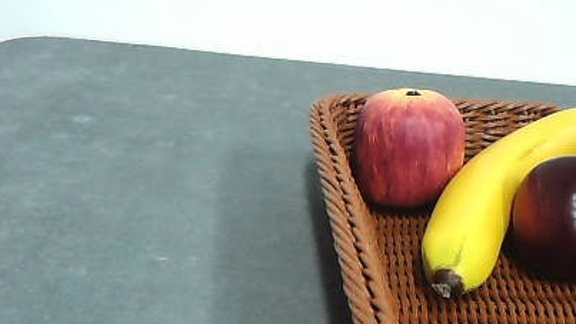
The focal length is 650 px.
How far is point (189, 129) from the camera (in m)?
0.515
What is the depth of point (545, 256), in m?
0.347
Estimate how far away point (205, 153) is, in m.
0.482
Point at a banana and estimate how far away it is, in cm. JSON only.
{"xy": [470, 216], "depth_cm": 33.9}
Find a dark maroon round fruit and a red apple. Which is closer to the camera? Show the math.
Dark maroon round fruit: at (575, 216), depth ≈ 33.2 cm
Red apple: at (410, 137), depth ≈ 37.6 cm
Compare the depths: 33.2 < 37.6
Closer to the camera: dark maroon round fruit
